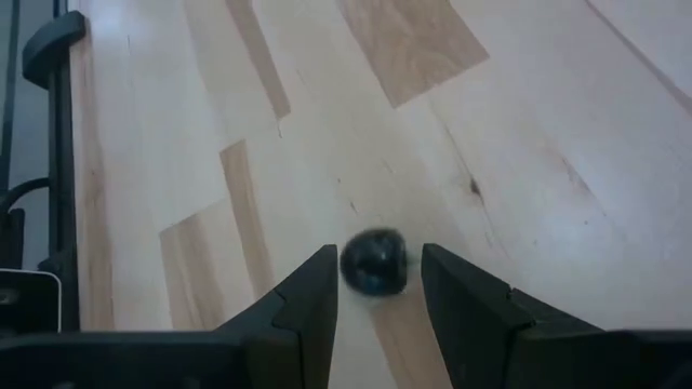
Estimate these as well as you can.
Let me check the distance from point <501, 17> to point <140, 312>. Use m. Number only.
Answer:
0.214
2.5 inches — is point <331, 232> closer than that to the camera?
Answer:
No.
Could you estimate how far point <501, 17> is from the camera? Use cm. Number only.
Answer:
15.4
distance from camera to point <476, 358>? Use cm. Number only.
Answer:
7.1
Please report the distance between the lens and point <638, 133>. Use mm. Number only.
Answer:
123
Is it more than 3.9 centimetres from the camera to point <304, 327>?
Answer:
Yes.
